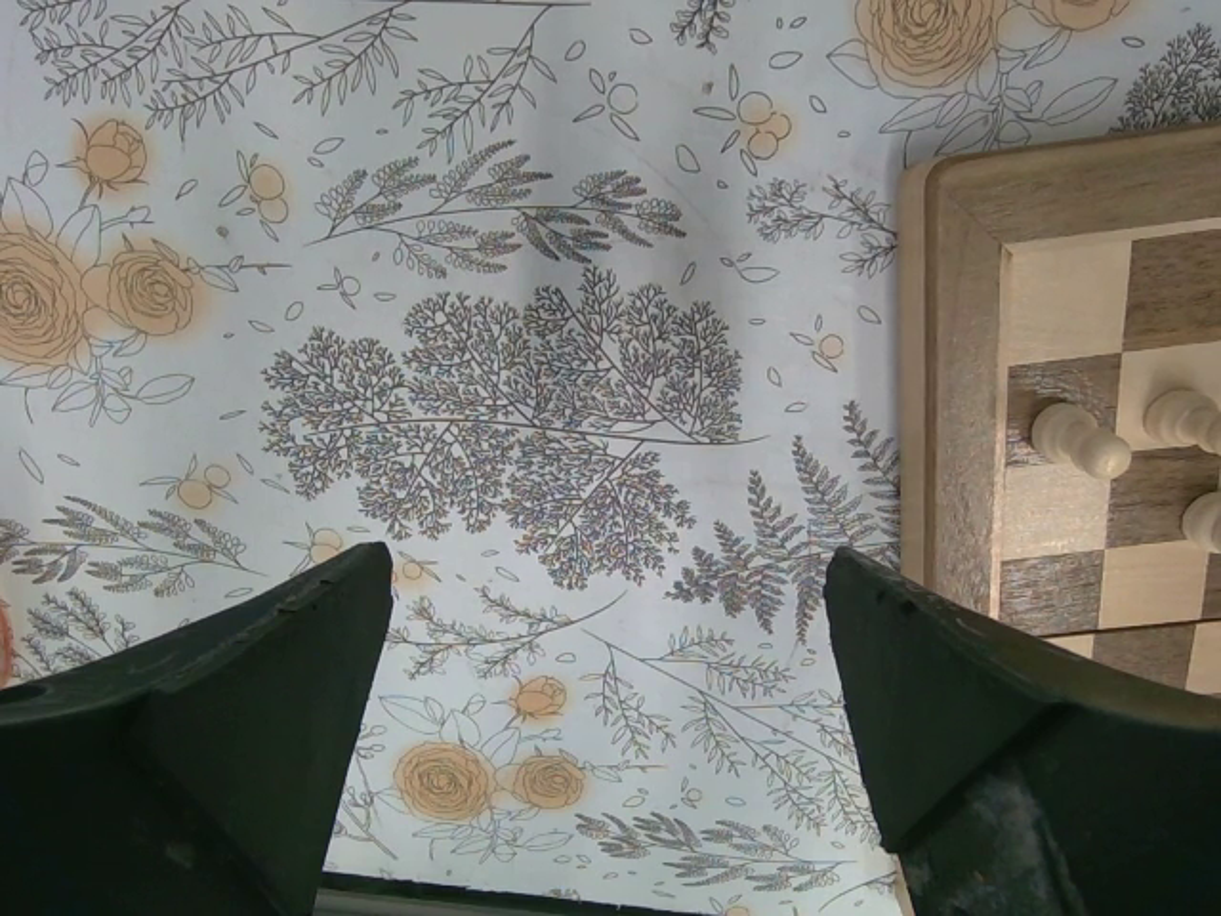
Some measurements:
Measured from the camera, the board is 19.5cm away.
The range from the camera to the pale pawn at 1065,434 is 20.0cm.
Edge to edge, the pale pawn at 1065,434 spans 1.4cm.
